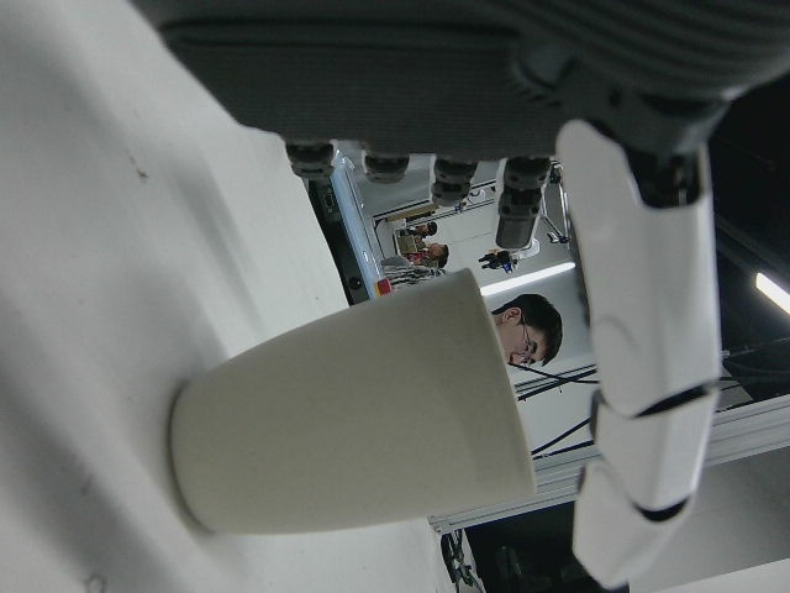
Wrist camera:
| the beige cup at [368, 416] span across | 64 mm |
